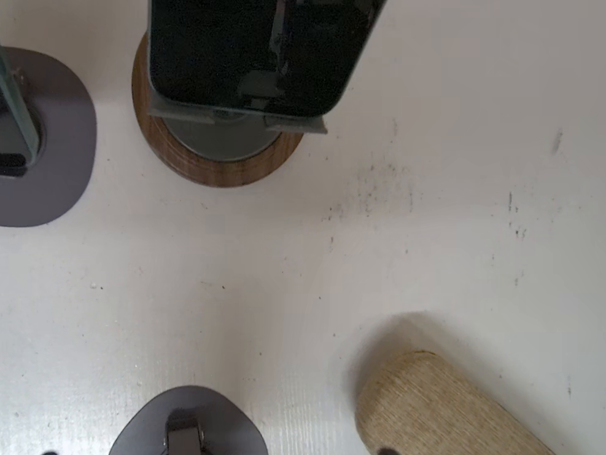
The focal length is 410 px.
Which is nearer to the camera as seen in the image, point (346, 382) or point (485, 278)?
point (346, 382)

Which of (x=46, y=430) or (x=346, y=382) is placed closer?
(x=46, y=430)

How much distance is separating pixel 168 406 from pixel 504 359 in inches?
7.62

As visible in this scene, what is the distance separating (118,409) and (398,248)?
17.1cm

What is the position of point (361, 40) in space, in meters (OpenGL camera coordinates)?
(0.017, 0.057, -0.147)

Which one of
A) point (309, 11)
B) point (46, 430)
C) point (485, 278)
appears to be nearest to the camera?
point (309, 11)

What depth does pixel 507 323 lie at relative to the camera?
26.9 cm

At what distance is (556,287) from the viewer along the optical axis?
280 mm

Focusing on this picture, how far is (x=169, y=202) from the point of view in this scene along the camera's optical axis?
20.6cm

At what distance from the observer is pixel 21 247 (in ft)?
0.591

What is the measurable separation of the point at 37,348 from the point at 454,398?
0.207 meters

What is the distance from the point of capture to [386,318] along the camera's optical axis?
0.801ft

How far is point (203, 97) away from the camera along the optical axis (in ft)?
0.490

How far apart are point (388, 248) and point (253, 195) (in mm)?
80

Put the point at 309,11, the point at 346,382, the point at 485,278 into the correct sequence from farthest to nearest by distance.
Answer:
1. the point at 485,278
2. the point at 346,382
3. the point at 309,11

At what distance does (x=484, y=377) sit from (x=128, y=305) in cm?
20.5

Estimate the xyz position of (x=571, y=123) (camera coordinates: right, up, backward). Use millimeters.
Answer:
(151, 56, -285)

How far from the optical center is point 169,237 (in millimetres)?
205

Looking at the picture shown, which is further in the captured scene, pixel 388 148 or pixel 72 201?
pixel 388 148

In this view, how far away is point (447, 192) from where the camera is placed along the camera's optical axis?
0.846ft

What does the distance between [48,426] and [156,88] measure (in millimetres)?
164

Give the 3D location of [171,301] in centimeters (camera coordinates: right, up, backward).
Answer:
(-6.9, -3.6, -20.5)

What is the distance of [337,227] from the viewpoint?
236 mm
